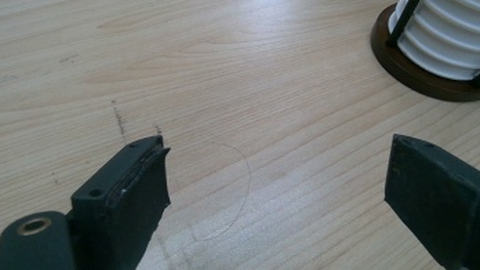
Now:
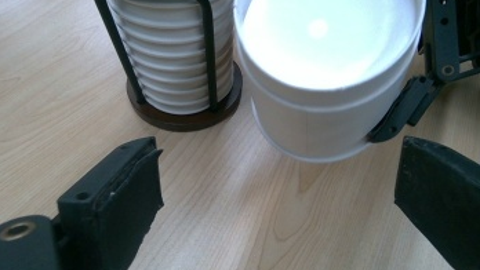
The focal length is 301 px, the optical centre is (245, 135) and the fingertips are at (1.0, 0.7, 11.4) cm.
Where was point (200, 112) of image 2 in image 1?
[458, 81]
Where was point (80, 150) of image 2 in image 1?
[311, 68]
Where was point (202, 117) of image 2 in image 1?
[456, 88]
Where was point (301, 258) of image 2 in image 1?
out of view
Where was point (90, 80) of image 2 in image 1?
[331, 8]
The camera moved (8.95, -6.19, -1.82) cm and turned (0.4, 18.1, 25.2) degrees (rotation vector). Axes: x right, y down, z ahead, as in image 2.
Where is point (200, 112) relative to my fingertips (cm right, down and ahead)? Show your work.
Same point in image 1: (458, 81)
Lens distortion: small
Without the rotation = (458, 81) rotated by (-0.4, -18.1, -25.2) degrees = (305, 35)
Disparity in x = 305 − 200 = 105 px
Pixels from centre = 305 − 245 = 60 px
Depth = (focal length × move right − pixels from centre × move ahead) ÷ disparity = (301 × 8.95 − 60 × (-1.82)) ÷ 105 = (2693.95 − (-109.2)) ÷ 105 = 2803.15 ÷ 105 = 26.7 cm
Right of the camera = (x − centre x) × depth ÷ focal length = (200 − 245) × 26.7 ÷ 301 = -4.0 cm
Down from the camera = (y − centre y) × depth ÷ focal length = (112 − 135) × 26.7 ÷ 301 = -2.0 cm
Offset = (right, down, depth) − fingertips = (-4.0, -2.0, 26.7) − (1.0, 0.7, 11.4) = (-5.0, -2.7, 15.3) cm
Would closing now pinch that exact spot? no
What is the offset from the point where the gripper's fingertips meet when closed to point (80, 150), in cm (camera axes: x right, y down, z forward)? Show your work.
Same point in image 1: (311, 68)
Lens distortion: small
Without the rotation = (311, 68) rotated by (-0.4, -18.1, -25.2) degrees = (184, 69)
Disparity in x = 184 − 80 = 104 px
Pixels from centre = 184 − 245 = -61 px
Depth = (focal length × move right − pixels from centre × move ahead) ÷ disparity = (301 × 8.95 − (-61) × (-1.82)) ÷ 104 = (2693.95 − 111.02) ÷ 104 = 2582.93 ÷ 104 = 24.8 cm
Right of the camera = (x − centre x) × depth ÷ focal length = (80 − 245) × 24.8 ÷ 301 = -13.6 cm
Down from the camera = (y − centre y) × depth ÷ focal length = (150 − 135) × 24.8 ÷ 301 = 1.2 cm
Offset = (right, down, depth) − fingertips = (-13.6, 1.2, 24.8) − (1.0, 0.7, 11.4) = (-14.6, 0.5, 13.4) cm
Would closing now pinch that exact spot? no
